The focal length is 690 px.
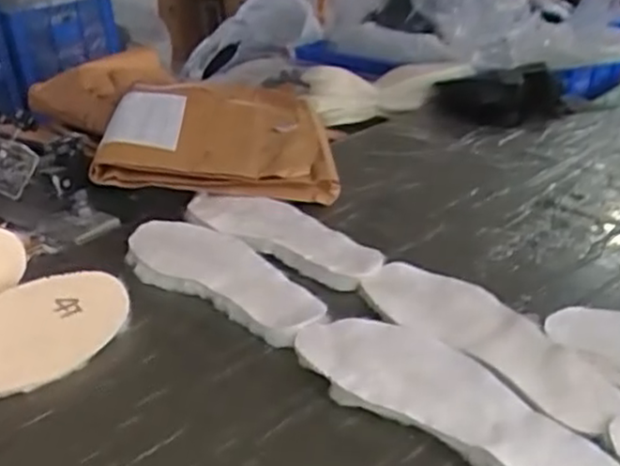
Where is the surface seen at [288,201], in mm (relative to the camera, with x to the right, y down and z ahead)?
(-26, -37, 819)

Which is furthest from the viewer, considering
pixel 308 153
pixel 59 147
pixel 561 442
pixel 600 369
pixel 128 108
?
pixel 128 108

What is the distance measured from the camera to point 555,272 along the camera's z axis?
0.670 meters

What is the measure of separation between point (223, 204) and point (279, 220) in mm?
84

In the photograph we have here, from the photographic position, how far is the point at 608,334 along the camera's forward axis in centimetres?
55.3

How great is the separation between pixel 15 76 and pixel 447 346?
2.382 m

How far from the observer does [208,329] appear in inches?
24.21

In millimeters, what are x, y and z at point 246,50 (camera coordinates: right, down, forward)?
(-155, -443, 1663)

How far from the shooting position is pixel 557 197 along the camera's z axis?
0.814 m

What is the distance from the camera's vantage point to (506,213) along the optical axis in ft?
2.596

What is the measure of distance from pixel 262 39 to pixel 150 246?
117.2 cm

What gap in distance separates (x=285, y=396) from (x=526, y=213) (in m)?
0.395

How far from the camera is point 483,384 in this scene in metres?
0.509

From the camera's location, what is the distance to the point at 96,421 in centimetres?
51.6

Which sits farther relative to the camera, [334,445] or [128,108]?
[128,108]

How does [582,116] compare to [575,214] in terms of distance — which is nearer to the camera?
[575,214]

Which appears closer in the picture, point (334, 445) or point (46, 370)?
point (334, 445)

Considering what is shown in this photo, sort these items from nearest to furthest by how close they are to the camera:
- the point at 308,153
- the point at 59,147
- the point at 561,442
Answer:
1. the point at 561,442
2. the point at 59,147
3. the point at 308,153

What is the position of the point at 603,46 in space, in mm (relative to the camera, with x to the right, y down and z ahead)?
(489, -310, 1163)

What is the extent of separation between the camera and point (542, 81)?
3.579 ft

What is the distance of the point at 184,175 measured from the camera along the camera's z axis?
79.4 centimetres

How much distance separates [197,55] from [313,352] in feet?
4.357

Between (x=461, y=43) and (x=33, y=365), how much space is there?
0.973 metres
